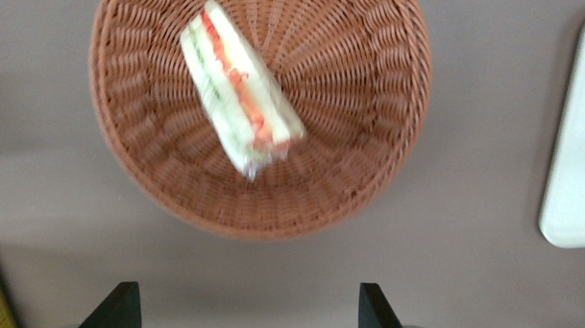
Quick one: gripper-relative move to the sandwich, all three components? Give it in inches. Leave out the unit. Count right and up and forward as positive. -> [-0.7, +3.2, +5.2]
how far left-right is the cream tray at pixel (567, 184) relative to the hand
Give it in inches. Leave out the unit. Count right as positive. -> +13.1
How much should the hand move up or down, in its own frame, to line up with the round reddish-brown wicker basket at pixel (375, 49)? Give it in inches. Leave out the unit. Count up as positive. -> +5.2
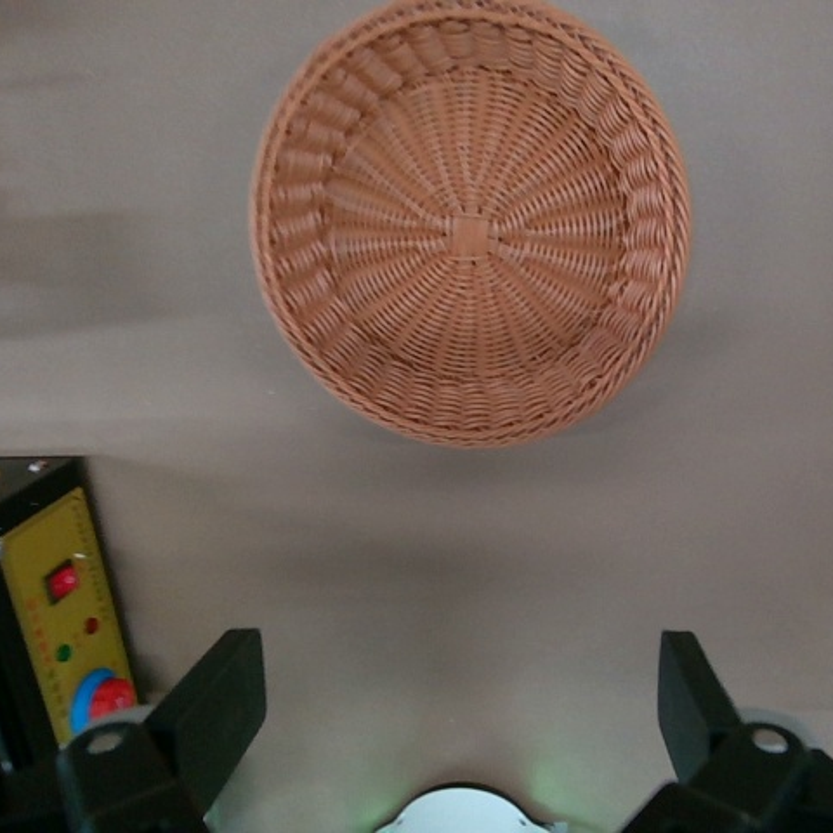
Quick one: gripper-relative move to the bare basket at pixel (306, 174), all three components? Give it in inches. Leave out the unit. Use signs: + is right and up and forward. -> [-5.2, +6.8, +13.1]
